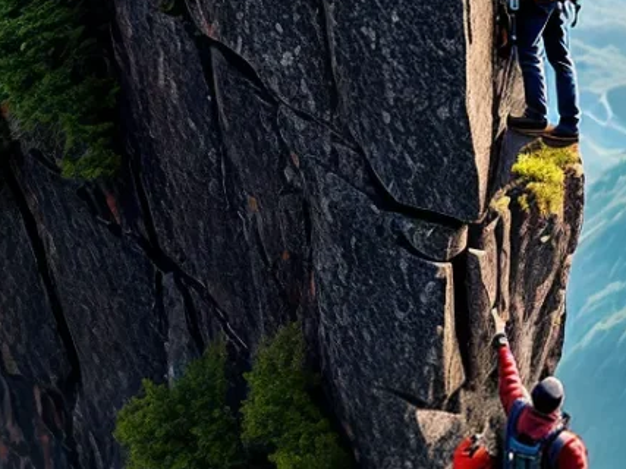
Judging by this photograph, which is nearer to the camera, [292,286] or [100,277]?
[292,286]

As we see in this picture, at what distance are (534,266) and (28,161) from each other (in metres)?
11.8

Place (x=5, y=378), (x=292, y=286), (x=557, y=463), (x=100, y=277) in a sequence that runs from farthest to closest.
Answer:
1. (x=5, y=378)
2. (x=100, y=277)
3. (x=292, y=286)
4. (x=557, y=463)

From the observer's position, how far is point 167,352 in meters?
26.2

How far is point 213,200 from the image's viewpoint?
23.4 metres

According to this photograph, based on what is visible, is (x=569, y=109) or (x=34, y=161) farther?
(x=34, y=161)

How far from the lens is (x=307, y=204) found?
21060mm

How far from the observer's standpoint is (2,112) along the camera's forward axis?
27465 millimetres

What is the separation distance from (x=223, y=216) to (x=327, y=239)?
3.32m

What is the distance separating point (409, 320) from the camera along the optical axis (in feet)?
65.2

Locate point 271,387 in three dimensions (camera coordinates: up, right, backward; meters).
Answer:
(-2.61, -0.70, -22.20)

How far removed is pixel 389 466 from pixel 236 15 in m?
7.65

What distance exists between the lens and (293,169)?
2106 cm

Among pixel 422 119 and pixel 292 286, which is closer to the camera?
pixel 422 119

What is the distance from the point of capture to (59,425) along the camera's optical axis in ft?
104

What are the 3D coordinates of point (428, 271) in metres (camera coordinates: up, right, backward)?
(-0.55, 1.71, -19.47)

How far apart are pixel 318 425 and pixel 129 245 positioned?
6.30m

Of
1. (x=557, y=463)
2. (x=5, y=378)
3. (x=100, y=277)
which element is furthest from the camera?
(x=5, y=378)

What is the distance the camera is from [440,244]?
19.5m

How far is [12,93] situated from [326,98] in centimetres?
771

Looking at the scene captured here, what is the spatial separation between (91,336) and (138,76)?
7.12 m

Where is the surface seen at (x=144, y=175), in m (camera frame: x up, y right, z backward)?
(1.15, -3.26, -25.07)

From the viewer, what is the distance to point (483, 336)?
2036cm
